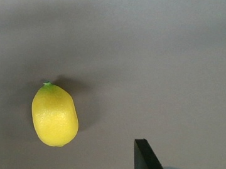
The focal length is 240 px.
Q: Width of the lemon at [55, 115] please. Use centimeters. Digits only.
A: 5.9
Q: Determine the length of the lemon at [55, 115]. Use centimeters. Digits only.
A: 9.0
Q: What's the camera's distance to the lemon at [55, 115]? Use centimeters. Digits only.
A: 31.2
